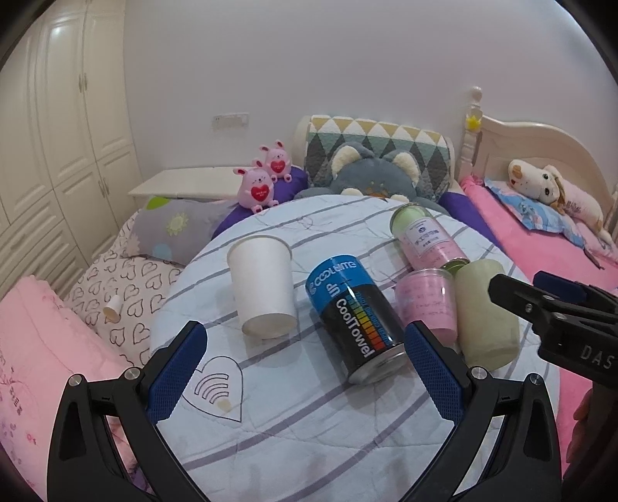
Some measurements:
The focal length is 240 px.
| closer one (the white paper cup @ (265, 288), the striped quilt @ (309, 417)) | The striped quilt. |
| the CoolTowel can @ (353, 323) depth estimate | 7.0 in. |
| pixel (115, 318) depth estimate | 27.0 in. |
